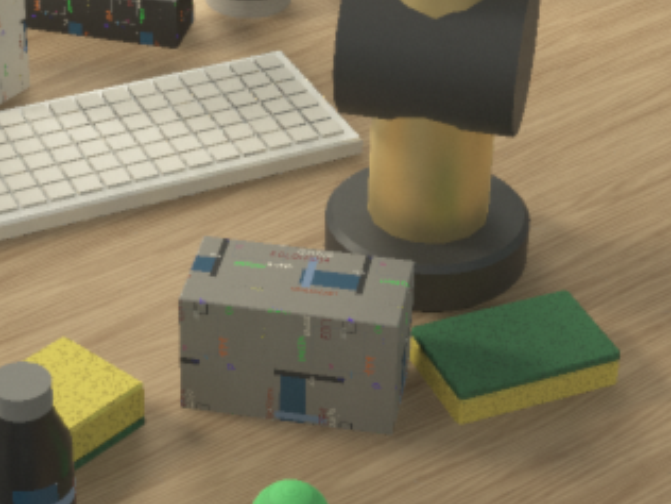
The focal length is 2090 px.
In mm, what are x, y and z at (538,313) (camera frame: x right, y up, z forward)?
(119, -36, 1222)

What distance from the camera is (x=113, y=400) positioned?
3.733 ft

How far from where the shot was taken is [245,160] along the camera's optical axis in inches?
53.92

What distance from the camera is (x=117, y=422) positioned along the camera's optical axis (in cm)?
114.6

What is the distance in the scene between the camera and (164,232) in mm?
1324

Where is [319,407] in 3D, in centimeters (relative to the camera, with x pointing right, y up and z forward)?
(-0.9, -8.6, 116.3)

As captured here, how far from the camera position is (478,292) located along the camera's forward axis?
1.257 m

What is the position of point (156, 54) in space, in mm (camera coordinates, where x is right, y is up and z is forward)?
(-129, 142, 1509)

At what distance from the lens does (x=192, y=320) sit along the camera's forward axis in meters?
1.144

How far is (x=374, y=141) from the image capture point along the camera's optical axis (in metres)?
1.251

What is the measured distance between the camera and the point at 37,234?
131.8 centimetres

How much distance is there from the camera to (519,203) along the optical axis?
51.13 inches
